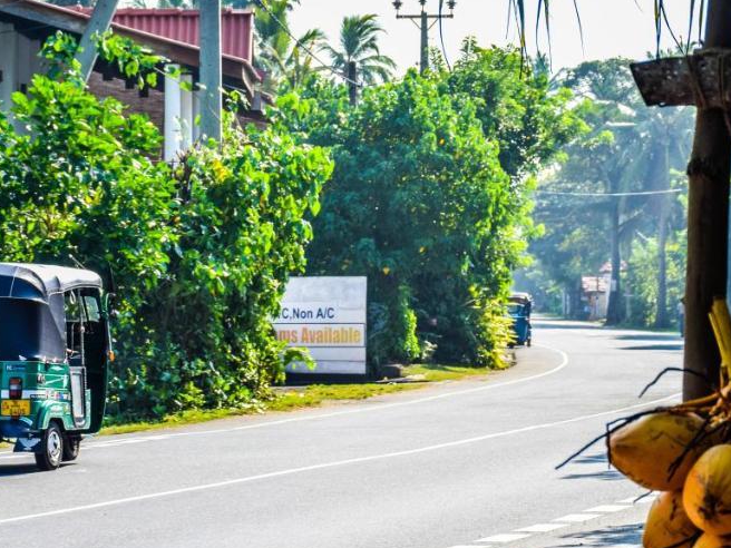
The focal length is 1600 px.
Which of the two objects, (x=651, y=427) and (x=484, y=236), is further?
(x=484, y=236)

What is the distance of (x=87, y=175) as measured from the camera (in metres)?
24.1

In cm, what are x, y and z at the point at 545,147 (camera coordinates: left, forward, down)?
(-565, 5020, -397)

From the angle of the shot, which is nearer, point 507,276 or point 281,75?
point 507,276

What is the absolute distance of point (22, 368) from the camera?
57.7ft

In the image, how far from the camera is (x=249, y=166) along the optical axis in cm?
2660

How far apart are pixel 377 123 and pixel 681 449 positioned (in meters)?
38.3

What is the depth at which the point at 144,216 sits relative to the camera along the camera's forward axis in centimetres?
2455

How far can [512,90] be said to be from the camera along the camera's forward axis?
160 ft

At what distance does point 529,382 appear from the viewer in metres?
34.5

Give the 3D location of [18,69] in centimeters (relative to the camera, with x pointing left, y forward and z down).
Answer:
(755, 3510, -445)

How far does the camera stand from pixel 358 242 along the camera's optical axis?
129 ft

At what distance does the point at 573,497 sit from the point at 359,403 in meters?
13.5

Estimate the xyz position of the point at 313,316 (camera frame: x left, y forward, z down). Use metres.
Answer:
(1.11, 34.18, 0.92)

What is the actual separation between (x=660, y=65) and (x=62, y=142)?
70.3 ft

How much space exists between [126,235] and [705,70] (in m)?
21.7

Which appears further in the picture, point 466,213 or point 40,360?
point 466,213

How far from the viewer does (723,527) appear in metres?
2.50

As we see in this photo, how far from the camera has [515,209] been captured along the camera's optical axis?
44651 millimetres

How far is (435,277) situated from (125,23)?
10501 millimetres

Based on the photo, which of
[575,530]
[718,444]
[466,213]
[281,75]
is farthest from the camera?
[281,75]

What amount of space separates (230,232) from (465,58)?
24.9 m

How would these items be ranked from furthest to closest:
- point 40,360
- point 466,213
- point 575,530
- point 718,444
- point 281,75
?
point 281,75 → point 466,213 → point 40,360 → point 575,530 → point 718,444
